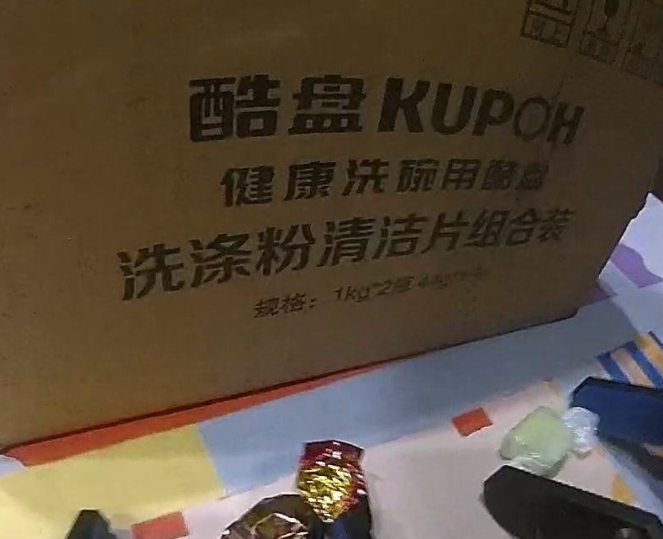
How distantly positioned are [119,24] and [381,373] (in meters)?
0.13

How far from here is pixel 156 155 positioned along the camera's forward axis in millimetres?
86

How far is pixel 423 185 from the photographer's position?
0.12 meters

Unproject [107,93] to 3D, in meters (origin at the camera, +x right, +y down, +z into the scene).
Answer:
(-0.034, -0.030, 0.075)

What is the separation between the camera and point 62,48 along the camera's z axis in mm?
66

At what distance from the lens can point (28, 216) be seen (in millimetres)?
80

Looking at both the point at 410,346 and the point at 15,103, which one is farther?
the point at 410,346

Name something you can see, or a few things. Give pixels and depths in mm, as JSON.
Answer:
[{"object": "big cardboard box", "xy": [225, 116], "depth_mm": 87}, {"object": "green candy", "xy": [528, 433], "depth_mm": 146}]

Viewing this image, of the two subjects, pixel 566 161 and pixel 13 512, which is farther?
pixel 566 161

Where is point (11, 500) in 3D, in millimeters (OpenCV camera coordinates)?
(-82, 58, 105)

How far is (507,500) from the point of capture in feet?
0.40

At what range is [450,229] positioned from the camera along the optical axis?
133 mm

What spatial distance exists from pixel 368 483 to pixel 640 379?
0.447 feet

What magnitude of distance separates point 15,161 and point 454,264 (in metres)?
0.11

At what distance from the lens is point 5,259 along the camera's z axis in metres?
0.08

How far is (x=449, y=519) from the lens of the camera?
126 millimetres

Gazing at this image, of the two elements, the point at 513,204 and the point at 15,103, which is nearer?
the point at 15,103

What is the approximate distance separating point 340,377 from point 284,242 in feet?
0.20
